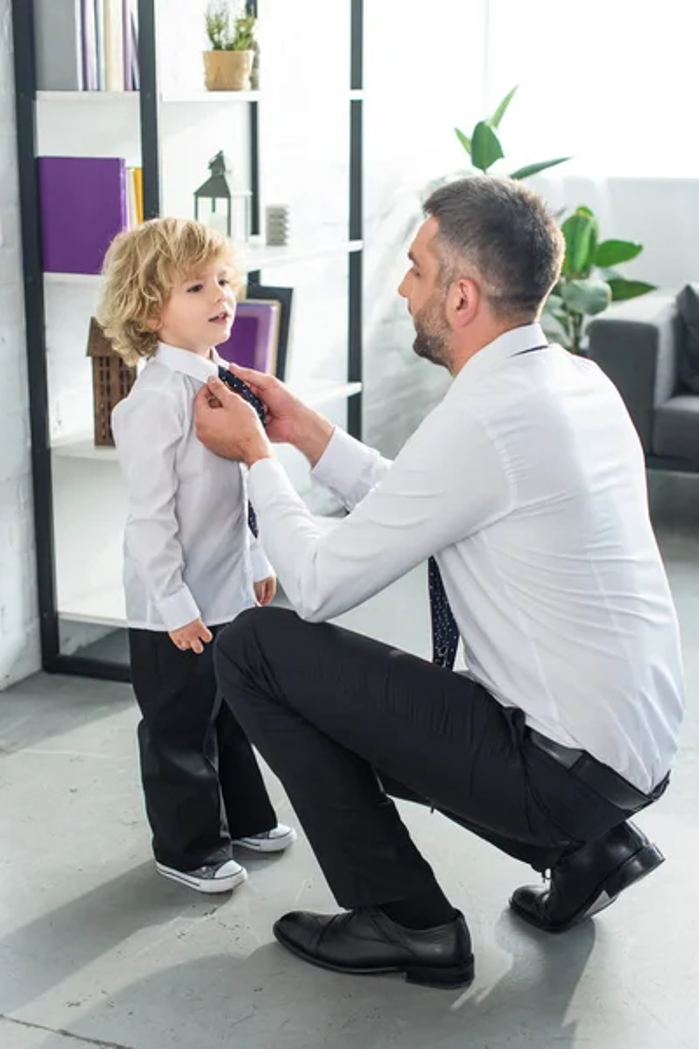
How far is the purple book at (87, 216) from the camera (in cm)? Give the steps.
Opposite edges: (81, 157), (82, 275)
Real size ~ 22.3 cm
Size in the image = sqrt((82 - 81)**2 + (275 - 157)**2) = 118 px
Focal length ~ 1510 px
Distance = focal length * real size / size in the image = 1510 * 22.3 / 118 = 285.4 cm
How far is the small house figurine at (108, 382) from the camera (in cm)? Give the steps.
Opposite edges: (94, 317), (104, 447)
Real size ~ 25.5 cm
Size in the image = sqrt((104 - 94)**2 + (447 - 317)**2) = 130 px
Distance = focal length * real size / size in the image = 1510 * 25.5 / 130 = 296.2 cm
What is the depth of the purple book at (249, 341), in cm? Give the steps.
Opposite edges: (251, 299), (252, 369)
Real size ~ 14.5 cm
Size in the image = sqrt((252 - 251)**2 + (369 - 299)**2) = 70 px
Distance = focal length * real size / size in the image = 1510 * 14.5 / 70 = 312.8 cm
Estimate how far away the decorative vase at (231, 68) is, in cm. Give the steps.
Opposite edges: (203, 71), (252, 71)
Real size ~ 10.0 cm
Size in the image = 252 - 203 = 49 px
Distance = focal length * real size / size in the image = 1510 * 10.0 / 49 = 308.2 cm
